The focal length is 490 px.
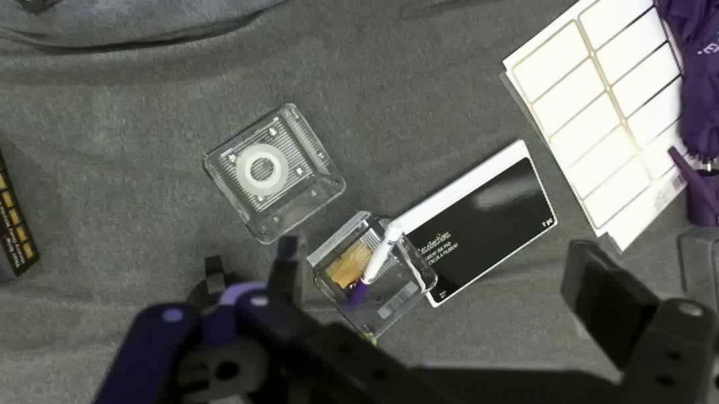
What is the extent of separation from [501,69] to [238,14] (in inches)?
12.26

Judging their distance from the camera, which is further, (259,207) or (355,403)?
(259,207)

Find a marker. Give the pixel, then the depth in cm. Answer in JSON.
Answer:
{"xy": [379, 258], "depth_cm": 56.5}

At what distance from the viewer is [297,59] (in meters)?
0.51

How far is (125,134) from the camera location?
48.1 cm

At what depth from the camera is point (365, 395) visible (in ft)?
0.26

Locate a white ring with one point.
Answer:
[245, 174]

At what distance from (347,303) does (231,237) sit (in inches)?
6.24

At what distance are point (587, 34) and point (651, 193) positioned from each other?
25.1 cm

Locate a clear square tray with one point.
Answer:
(302, 202)

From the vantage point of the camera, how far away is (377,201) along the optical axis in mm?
575

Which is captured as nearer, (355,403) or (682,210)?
(355,403)

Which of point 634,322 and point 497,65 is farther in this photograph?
point 497,65

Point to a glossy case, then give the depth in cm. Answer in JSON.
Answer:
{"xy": [489, 222], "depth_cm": 62.3}

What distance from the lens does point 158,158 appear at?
495mm

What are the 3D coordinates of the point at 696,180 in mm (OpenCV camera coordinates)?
(469, -30, 689)

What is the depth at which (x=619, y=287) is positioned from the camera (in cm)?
13.2

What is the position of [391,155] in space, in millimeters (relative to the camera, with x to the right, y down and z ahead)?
(36, -55, 568)

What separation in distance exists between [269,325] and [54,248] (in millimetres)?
474

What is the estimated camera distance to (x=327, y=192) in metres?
0.55

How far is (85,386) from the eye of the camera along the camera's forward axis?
0.52 meters
